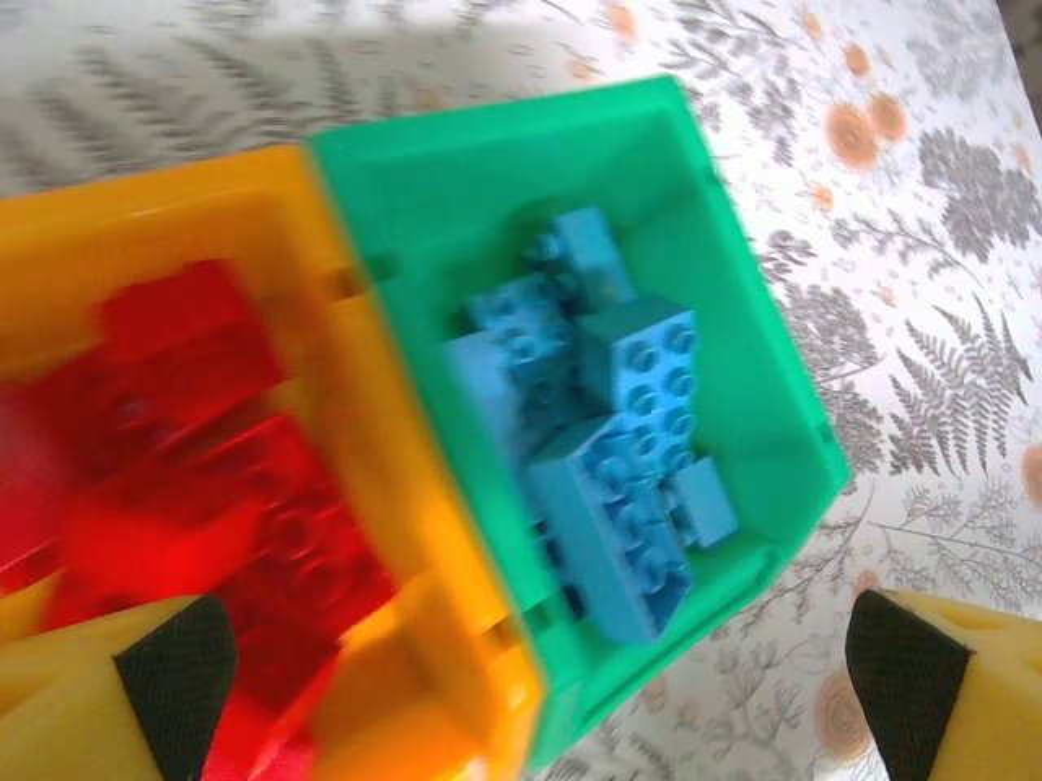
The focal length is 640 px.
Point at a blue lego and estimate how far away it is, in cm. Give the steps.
Location: (696, 500)
Endpoints: (684, 469), (714, 544)
Size in the image = √((714 - 684)² + (544 - 469)²) = 81 px
Actual size ≈ 2.9 cm
Depth = focal length × actual size / size in the image = 640 × 2.9 / 81 = 22.9 cm
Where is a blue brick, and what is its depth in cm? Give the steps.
Location: (639, 345)
Endpoints: (638, 296), (638, 456)
Size in the image = 456 - 296 = 160 px
Actual size ≈ 5.2 cm
Depth = focal length × actual size / size in the image = 640 × 5.2 / 160 = 20.8 cm
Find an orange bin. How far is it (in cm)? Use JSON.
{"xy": [435, 695], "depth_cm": 19.1}
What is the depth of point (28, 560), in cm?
14.9
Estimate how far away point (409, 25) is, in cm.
25.0
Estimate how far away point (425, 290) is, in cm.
22.7
